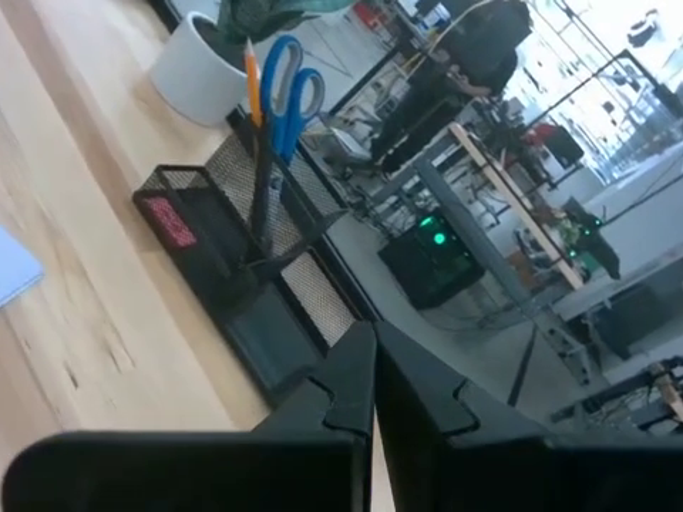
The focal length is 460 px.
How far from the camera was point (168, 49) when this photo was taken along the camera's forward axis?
18.42 inches

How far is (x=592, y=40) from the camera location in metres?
3.227

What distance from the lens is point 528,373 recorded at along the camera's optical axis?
3.649 meters

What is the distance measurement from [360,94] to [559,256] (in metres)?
1.838

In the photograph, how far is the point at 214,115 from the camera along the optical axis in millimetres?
497

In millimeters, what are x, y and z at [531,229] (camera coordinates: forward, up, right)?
(2731, 155, 1110)

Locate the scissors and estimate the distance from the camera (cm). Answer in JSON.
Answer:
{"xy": [282, 87], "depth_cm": 37.1}

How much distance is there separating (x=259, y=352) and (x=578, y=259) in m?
2.936

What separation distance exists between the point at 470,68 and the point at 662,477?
3.270 metres

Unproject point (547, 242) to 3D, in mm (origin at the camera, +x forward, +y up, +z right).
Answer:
(2702, 79, 1188)

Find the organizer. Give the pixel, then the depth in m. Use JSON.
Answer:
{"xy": [234, 278], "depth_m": 0.323}

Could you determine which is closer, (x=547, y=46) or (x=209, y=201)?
(x=209, y=201)

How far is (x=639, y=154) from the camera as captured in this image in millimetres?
3147

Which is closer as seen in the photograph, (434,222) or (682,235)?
(434,222)

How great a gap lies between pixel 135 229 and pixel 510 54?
3102 millimetres

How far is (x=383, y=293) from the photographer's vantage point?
105.12 inches

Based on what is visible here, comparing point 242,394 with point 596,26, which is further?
point 596,26

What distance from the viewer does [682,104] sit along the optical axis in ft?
9.856

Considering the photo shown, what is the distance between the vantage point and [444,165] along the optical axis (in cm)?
319.0
